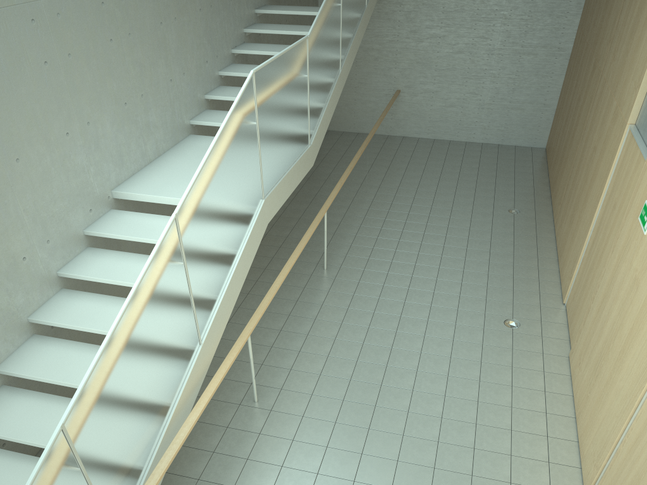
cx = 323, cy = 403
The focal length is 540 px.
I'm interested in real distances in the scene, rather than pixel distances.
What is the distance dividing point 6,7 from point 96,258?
183 cm

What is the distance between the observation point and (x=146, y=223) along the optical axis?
4983mm

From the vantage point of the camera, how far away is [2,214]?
13.1ft

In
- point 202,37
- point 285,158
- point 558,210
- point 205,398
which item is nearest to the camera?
point 205,398

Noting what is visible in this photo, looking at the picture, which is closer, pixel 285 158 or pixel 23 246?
pixel 23 246

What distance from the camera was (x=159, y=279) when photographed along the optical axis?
3.36 meters

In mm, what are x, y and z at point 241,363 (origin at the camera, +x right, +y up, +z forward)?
(-876, 425, 5746)

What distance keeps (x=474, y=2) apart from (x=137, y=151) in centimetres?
760

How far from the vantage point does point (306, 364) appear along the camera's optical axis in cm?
573

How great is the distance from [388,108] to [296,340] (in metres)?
6.11

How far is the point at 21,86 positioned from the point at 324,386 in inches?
136

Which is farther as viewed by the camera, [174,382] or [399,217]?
[399,217]

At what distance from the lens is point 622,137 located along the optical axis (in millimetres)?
5275

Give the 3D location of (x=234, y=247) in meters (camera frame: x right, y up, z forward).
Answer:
(-0.73, 1.28, 4.41)

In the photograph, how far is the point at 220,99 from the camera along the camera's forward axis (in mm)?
6563

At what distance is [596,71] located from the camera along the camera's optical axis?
709 centimetres

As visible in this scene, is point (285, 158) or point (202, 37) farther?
point (202, 37)

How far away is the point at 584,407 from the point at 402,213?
4.84m

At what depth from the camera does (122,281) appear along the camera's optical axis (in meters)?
4.53

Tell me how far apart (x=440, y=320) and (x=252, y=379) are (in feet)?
8.24

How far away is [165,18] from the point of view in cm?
553

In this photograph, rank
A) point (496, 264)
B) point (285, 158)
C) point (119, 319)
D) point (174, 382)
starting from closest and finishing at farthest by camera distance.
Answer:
1. point (119, 319)
2. point (174, 382)
3. point (285, 158)
4. point (496, 264)

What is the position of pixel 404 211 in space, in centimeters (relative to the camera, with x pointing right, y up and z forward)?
(130, 306, 857)
